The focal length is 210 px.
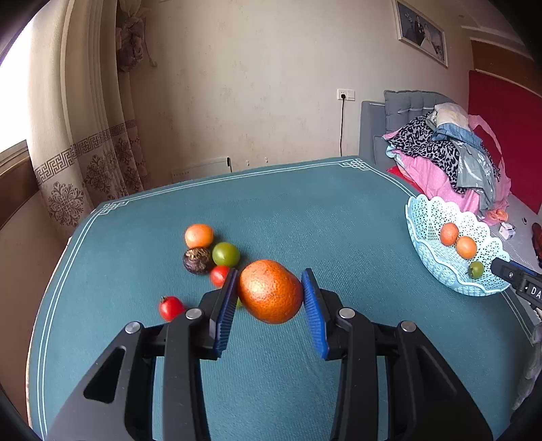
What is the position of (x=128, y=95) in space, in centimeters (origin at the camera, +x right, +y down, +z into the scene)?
(-84.7, -77.4, 86.8)

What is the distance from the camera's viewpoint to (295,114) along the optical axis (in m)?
1.35

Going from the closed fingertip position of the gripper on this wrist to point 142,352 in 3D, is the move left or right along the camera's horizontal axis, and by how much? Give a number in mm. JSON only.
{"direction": "left", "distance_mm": 44}

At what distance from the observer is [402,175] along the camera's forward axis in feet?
4.24

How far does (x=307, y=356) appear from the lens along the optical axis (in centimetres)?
16.7

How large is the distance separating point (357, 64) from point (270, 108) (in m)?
0.85

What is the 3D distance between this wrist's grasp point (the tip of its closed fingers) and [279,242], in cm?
17.0

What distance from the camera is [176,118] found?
3.712 feet

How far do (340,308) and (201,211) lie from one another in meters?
0.33

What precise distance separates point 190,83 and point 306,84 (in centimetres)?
79.7

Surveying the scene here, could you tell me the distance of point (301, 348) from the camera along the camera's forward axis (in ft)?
0.57

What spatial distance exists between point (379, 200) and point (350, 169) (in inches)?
6.30

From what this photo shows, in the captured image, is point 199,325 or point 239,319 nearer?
point 199,325

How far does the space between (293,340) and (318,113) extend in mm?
1564

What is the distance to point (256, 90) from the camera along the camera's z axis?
46.54 inches

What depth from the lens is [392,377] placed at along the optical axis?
47 mm

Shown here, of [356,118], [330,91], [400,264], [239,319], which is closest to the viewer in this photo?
[239,319]

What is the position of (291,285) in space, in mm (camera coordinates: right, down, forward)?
(11, 31, 100)

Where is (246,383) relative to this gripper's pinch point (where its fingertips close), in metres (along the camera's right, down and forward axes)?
(-0.020, 0.110, 0.016)

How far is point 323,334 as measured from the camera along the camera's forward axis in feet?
0.21

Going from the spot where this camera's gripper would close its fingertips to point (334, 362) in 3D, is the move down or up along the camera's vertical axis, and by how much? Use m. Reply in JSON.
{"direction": "down", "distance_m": 0.097}

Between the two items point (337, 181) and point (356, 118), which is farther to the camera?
point (356, 118)

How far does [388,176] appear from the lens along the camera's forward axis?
17.91 inches

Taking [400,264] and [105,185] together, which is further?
[105,185]

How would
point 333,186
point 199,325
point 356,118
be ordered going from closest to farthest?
1. point 199,325
2. point 333,186
3. point 356,118

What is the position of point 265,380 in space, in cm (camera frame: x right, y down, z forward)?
(-0.3, 14.2, 14.9)

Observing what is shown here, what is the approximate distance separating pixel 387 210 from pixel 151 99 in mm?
1393
